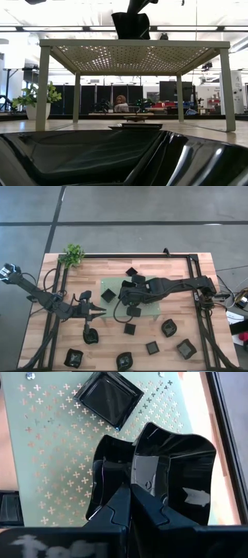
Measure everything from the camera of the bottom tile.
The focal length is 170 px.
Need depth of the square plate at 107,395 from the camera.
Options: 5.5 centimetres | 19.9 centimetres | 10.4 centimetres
19.9 centimetres
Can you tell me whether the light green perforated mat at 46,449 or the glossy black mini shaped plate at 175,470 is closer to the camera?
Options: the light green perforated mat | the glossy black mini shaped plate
the glossy black mini shaped plate
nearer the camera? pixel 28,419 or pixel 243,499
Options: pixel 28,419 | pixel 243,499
pixel 28,419
